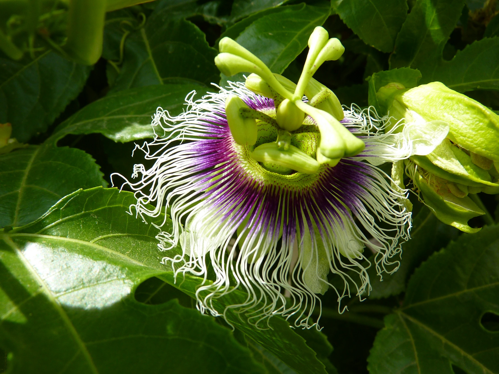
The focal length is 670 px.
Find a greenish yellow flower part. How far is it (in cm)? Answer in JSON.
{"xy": [291, 107], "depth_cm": 12.5}
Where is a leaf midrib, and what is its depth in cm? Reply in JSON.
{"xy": [78, 242], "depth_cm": 13.0}
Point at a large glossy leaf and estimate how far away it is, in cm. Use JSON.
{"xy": [128, 112], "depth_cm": 15.4}
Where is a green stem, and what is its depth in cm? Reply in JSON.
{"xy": [351, 317], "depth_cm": 16.9}
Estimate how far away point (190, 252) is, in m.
0.133
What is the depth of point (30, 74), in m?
0.166
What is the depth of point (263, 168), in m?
0.142
